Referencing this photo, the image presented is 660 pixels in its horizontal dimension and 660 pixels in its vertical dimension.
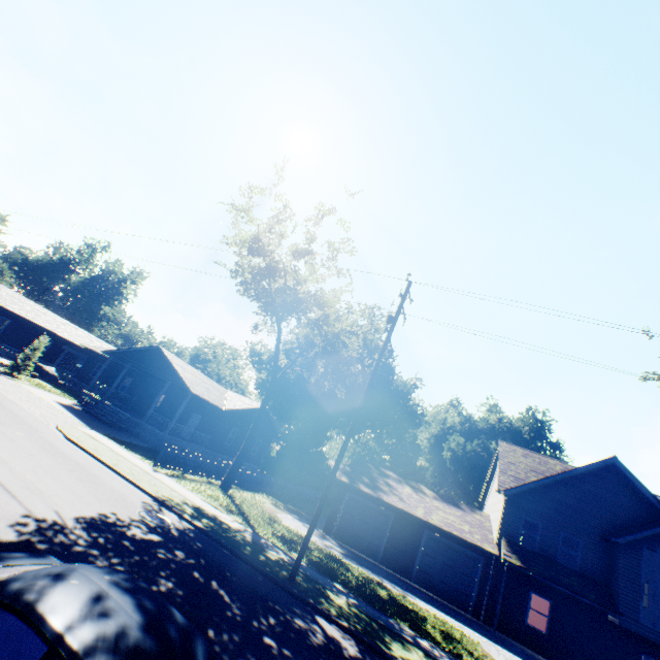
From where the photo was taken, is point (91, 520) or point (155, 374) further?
point (155, 374)

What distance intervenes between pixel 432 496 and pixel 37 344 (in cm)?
3331

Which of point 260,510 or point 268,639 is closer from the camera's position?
point 268,639

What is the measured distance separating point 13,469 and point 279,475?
38.8 m

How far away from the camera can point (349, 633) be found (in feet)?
29.6

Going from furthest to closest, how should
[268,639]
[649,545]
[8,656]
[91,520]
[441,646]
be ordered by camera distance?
[649,545], [441,646], [91,520], [268,639], [8,656]

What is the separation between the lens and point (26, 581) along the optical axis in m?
2.84

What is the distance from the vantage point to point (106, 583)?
3.23 metres

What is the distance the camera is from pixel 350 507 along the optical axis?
2275 cm

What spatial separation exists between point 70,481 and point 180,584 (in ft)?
18.4

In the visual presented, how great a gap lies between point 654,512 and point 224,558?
76.4 ft

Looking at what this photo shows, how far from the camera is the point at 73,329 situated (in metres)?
45.6

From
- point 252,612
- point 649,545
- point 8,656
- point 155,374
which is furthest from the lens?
point 155,374

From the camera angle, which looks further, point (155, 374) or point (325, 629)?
point (155, 374)

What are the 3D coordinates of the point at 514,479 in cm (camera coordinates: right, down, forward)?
(1229, 995, 2203)

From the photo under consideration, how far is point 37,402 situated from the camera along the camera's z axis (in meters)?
19.3

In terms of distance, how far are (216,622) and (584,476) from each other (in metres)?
22.6

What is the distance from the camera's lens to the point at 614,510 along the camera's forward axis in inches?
749

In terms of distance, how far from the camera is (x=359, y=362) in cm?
5062

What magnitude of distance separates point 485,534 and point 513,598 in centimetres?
316

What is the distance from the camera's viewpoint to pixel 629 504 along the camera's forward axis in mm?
18969

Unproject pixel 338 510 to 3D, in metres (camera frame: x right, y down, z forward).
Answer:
(0.61, 12.50, 22.80)

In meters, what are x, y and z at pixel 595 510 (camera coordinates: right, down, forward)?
(15.48, 10.55, 19.23)
